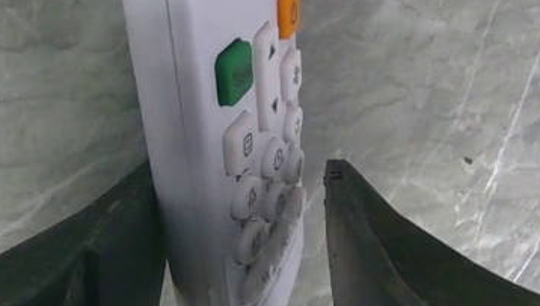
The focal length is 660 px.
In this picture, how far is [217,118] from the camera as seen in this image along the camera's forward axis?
0.11 meters

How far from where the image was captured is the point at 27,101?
13.2 centimetres

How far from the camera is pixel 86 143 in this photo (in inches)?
5.62

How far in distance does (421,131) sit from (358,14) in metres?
0.04

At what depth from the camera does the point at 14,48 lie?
0.12m

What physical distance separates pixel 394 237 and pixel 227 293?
0.157 ft

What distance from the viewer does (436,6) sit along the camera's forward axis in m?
0.16

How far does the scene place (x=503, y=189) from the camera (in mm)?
211

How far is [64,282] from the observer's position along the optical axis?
0.08 m

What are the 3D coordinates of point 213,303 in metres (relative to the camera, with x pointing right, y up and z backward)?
(-0.011, -0.030, -0.134)

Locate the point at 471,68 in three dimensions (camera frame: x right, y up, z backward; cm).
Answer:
(5.5, 2.3, -17.8)

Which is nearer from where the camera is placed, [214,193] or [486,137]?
[214,193]

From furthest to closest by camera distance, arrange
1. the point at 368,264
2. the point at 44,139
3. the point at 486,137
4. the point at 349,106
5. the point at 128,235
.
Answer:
1. the point at 486,137
2. the point at 349,106
3. the point at 44,139
4. the point at 128,235
5. the point at 368,264

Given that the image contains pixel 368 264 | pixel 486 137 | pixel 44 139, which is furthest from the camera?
pixel 486 137

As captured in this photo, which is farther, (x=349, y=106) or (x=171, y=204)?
(x=349, y=106)

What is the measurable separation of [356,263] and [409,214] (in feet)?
0.37

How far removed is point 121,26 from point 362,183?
58 millimetres

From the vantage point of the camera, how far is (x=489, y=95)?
0.612ft

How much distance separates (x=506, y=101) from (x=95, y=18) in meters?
0.12

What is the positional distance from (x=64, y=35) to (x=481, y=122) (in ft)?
0.40

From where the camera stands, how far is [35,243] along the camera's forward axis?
0.10 meters

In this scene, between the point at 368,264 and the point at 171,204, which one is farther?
the point at 171,204

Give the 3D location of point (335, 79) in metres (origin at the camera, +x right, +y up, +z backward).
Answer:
(0.016, 0.018, -0.161)
